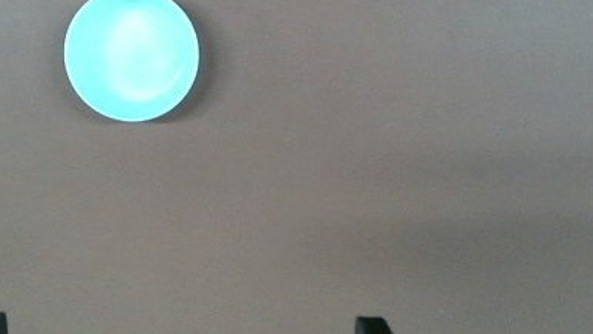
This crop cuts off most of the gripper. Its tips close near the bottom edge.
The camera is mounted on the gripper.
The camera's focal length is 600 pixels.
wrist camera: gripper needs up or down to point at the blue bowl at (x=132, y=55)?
up
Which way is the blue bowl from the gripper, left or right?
left
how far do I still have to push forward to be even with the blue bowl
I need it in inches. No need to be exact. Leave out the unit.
16
